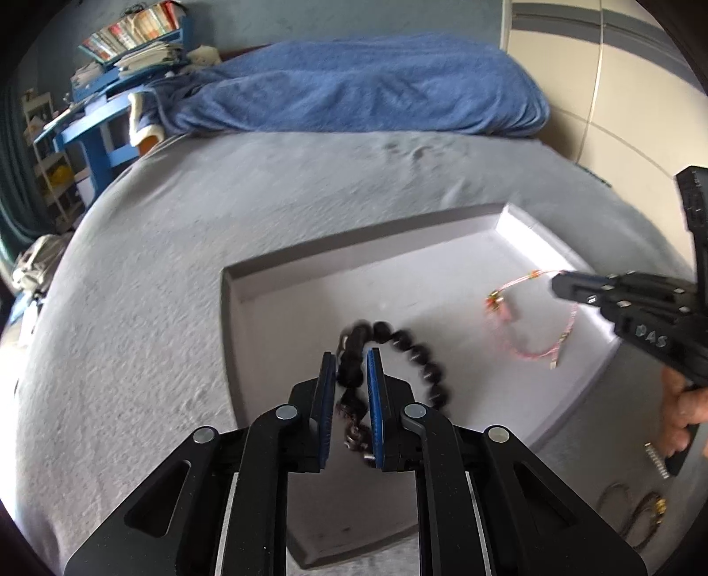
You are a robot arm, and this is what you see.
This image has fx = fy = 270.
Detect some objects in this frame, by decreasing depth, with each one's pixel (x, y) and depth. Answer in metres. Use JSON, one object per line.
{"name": "blue blanket", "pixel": [431, 82], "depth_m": 0.655}
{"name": "white tray", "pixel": [432, 276], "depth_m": 0.225}
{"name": "pink string bracelet", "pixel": [495, 305], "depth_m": 0.196}
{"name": "black bead bracelet", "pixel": [352, 408], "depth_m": 0.128}

